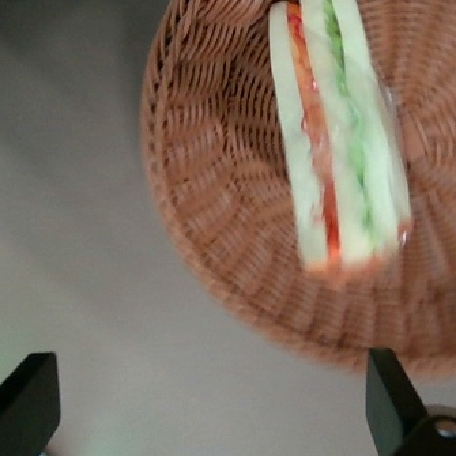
If arms enter from the left and right edges of the photo and the nearer arm always does the grasp, should the left arm take the sandwich?
A) yes B) no
B
Which way should the camera turn, right or left, for the sandwich to still be visible after whatever is at the centre of the current view has left the frame?
A) left B) right
B
